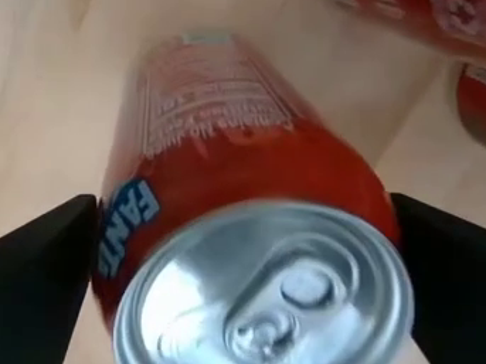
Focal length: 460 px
<question>What is the Euclidean distance from the gripper fingertips to the upright orange-red can located at (x=233, y=244)? Roughly is fine.</question>
<answer>4 cm</answer>
